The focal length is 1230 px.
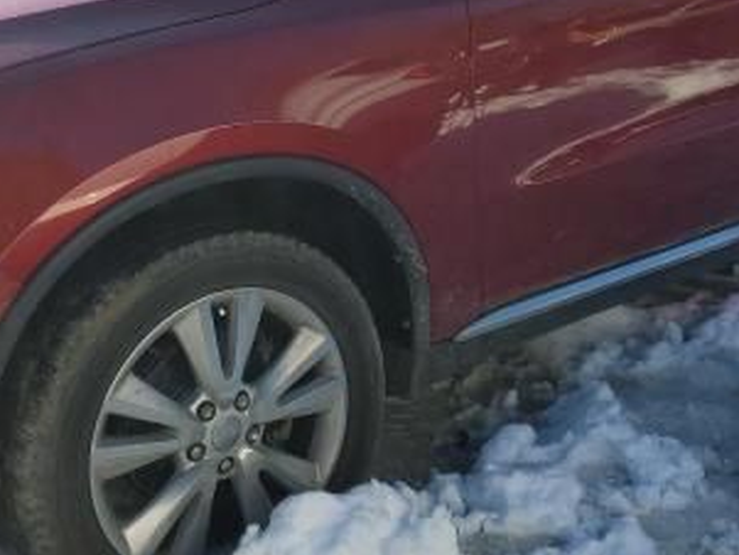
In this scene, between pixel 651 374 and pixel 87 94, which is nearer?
pixel 87 94

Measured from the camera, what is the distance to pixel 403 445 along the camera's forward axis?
3.21 m

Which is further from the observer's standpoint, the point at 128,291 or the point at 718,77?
the point at 718,77

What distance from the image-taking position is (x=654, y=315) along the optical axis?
12.9 ft

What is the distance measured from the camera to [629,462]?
10.0 feet

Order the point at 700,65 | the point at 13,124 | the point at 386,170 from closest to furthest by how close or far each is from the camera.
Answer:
the point at 13,124
the point at 386,170
the point at 700,65

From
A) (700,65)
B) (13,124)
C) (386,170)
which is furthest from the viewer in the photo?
(700,65)

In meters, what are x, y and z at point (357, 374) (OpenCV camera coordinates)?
(-0.03, 0.21, 2.68)

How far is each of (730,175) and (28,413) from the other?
2.04 meters

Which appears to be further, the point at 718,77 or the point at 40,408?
the point at 718,77

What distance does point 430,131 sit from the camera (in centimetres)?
266

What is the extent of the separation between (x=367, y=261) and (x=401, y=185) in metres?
0.22

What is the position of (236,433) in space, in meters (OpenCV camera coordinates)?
(-0.27, 0.32, 2.56)

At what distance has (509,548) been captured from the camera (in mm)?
2770

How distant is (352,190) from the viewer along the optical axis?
2.56 meters

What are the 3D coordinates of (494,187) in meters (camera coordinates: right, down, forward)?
(0.29, -0.21, 2.81)

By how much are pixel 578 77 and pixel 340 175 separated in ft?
2.33

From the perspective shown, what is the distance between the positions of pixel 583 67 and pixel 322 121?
2.46 feet

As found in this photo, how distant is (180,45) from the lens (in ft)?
7.62

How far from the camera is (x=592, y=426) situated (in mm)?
3178

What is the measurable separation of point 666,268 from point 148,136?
158 centimetres

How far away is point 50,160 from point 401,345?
984mm

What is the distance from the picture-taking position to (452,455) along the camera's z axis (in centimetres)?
322
